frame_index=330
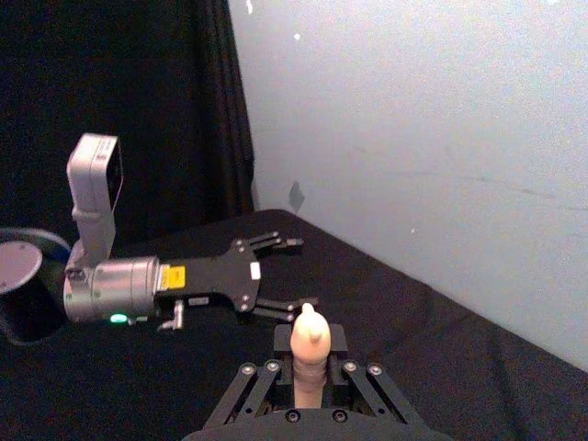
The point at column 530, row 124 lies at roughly 36 cm from the camera.
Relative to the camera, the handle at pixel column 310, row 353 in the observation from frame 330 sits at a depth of 14 cm.
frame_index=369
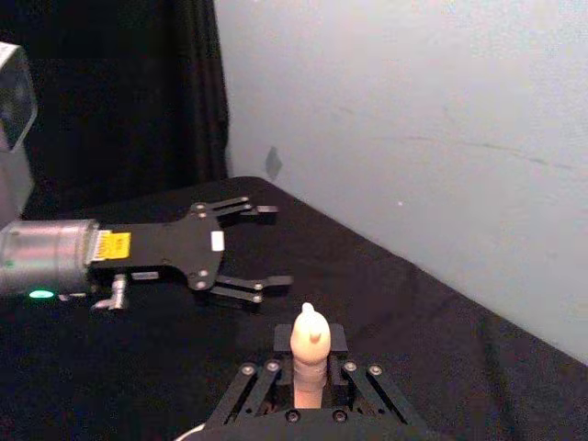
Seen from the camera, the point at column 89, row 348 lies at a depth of 35 cm.
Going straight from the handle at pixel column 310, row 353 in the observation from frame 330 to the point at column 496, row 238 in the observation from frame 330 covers 38 cm.
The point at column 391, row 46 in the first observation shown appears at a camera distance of 49 cm.
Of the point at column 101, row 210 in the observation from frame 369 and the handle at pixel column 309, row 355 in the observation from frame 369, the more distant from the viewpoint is the point at column 101, row 210 in the observation from frame 369.
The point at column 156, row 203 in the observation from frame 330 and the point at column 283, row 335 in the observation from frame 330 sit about 85 cm from each other.
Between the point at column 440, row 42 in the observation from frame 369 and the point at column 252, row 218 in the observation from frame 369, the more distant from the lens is the point at column 440, row 42 in the observation from frame 369.
